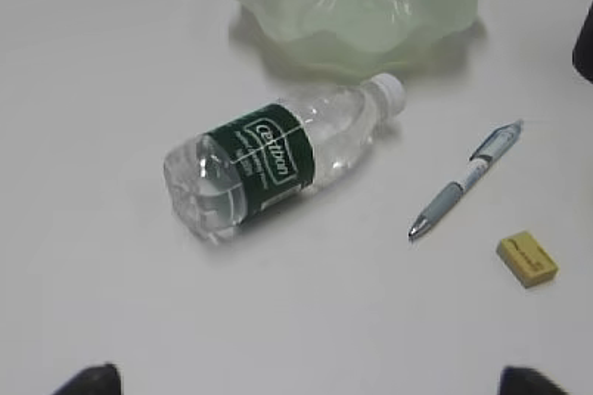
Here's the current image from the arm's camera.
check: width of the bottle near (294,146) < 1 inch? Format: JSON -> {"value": false}
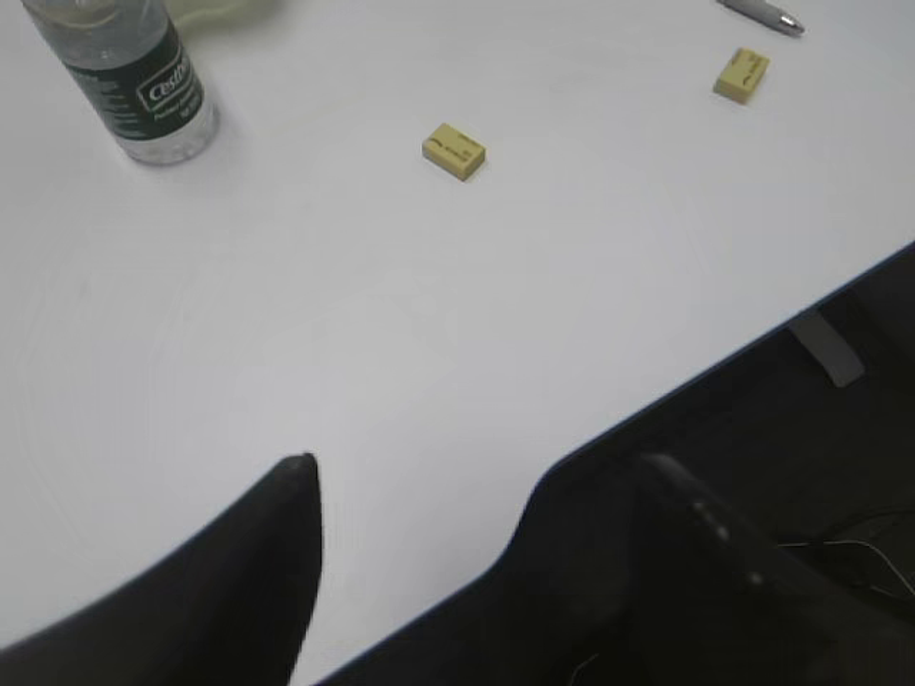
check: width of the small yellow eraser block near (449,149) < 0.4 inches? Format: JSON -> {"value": false}
